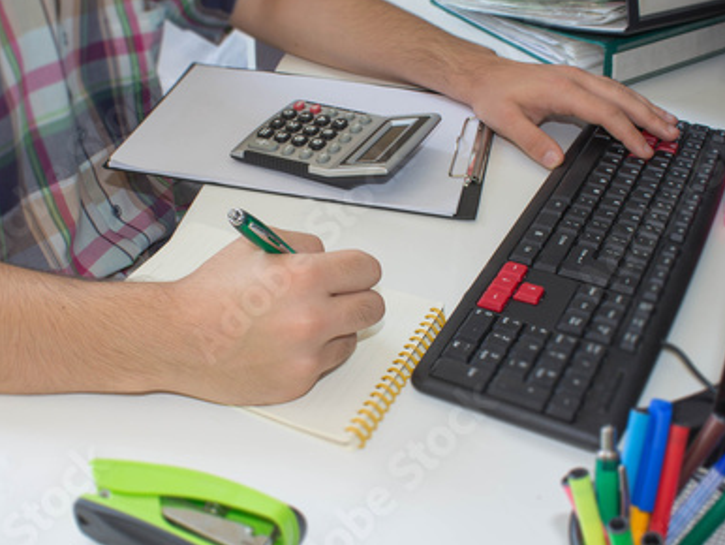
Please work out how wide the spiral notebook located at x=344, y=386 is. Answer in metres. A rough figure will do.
0.12 m
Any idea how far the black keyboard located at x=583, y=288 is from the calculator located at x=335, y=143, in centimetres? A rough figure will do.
29 cm
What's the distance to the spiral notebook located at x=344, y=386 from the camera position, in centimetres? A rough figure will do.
103 cm
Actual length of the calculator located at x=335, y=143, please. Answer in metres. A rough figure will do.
0.18 m
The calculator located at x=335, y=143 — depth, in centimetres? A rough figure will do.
124 cm
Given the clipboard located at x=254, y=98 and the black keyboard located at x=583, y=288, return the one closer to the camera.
The black keyboard
